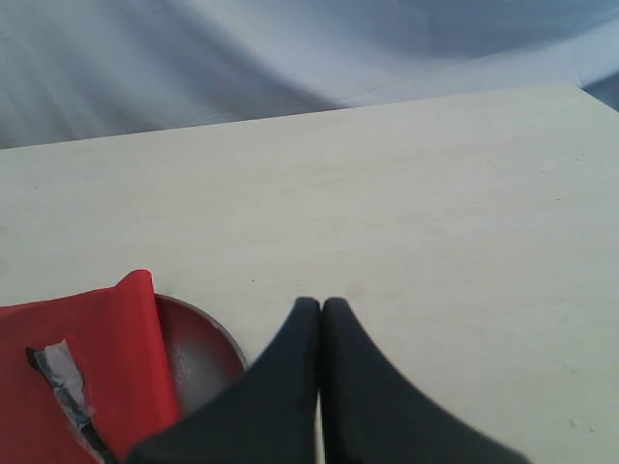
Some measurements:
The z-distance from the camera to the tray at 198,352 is 32.3 cm.
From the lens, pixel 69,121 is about 85.6 cm away.
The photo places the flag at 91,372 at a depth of 31.9 cm.
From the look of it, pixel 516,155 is 49.6 cm from the camera.
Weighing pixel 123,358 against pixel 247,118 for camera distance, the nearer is pixel 123,358.
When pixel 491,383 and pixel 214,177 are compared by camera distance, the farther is pixel 214,177.
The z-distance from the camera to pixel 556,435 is 27.4 cm.
